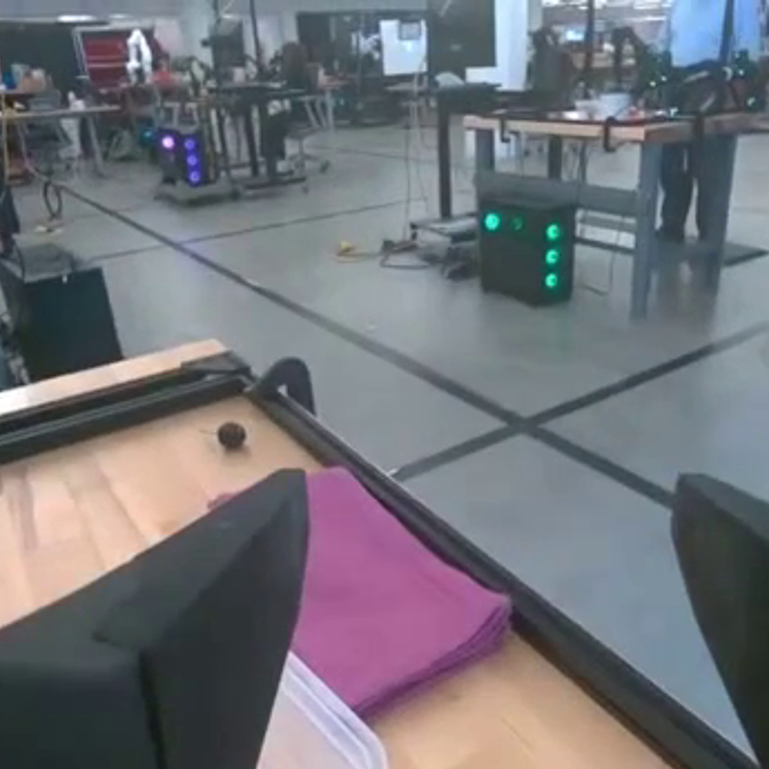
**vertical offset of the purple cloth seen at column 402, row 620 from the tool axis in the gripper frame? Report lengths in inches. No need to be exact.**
It's 9 in down.

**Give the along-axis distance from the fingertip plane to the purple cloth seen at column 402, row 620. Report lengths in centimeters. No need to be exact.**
Looks like 27 cm.

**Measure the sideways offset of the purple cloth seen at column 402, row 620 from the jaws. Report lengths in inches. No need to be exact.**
My estimate is 1 in to the left.

